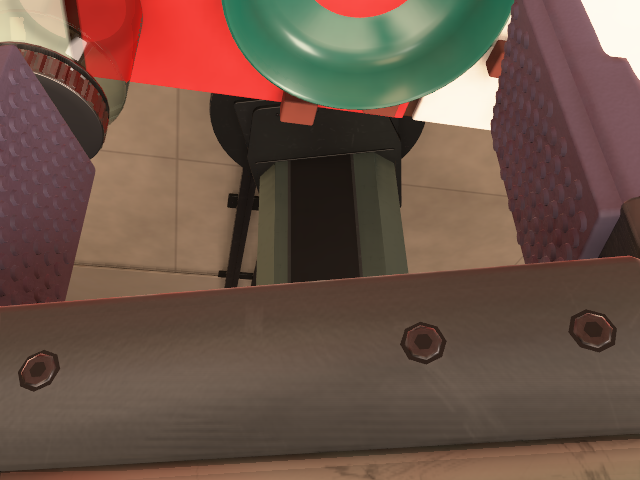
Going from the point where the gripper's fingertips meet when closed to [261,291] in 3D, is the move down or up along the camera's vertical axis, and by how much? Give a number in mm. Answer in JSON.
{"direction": "down", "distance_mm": 38}

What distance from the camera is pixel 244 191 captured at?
168.8 centimetres

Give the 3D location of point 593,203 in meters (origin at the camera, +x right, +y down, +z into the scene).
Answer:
(0.037, -0.005, 0.081)

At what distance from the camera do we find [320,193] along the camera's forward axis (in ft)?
3.93

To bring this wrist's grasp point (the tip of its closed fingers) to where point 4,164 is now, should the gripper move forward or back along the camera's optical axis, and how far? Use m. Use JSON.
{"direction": "back", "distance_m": 0.020}

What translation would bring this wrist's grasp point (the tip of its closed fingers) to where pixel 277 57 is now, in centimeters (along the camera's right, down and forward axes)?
(-1.8, -8.8, 26.2)

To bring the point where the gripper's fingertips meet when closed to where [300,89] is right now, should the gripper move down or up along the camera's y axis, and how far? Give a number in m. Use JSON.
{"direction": "up", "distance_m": 0.069}

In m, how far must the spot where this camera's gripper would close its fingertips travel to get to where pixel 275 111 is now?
1.04

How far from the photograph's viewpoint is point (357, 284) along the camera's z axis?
0.226 feet

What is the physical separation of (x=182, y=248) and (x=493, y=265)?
43.41 inches

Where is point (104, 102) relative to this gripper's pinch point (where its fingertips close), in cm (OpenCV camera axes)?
(-11.0, -4.4, 20.3)

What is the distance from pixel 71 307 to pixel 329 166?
3.858ft

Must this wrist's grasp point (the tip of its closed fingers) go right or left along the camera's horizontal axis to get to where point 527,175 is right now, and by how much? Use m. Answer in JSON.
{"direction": "right", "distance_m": 0.048}

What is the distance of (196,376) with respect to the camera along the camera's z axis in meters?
0.07

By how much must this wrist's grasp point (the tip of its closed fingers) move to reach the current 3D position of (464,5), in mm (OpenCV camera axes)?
(102, -117, 250)

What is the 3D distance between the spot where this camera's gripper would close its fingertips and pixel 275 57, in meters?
0.28

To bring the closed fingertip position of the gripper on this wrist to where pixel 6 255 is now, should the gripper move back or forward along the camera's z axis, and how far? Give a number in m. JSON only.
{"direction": "back", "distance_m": 0.022}

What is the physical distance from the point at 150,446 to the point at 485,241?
2037mm

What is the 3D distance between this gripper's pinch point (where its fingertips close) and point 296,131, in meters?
1.08

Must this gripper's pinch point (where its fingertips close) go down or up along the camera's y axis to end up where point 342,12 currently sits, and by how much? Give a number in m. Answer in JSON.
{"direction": "up", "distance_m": 0.119}
